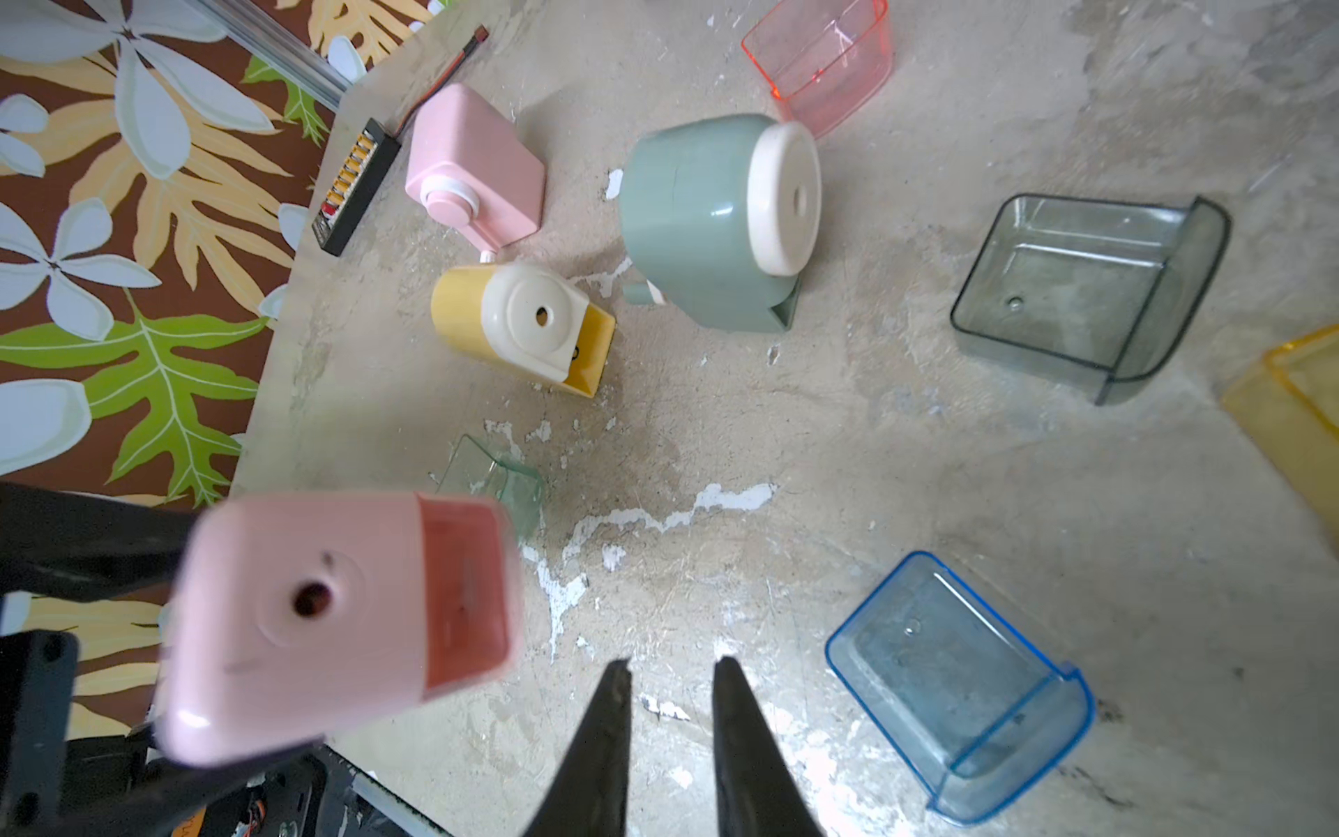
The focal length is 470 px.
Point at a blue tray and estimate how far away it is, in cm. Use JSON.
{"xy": [983, 713], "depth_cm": 15.8}
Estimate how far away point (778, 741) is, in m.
0.189
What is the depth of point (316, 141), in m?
0.708
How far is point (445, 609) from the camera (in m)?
0.132
